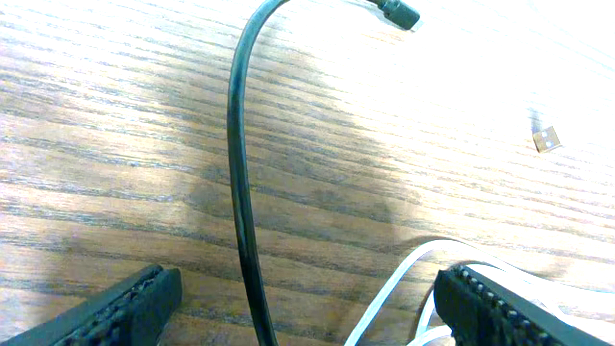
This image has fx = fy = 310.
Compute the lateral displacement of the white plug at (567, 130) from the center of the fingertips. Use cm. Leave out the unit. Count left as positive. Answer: -14.5
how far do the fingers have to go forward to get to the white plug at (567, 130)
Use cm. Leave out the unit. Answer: 9.6
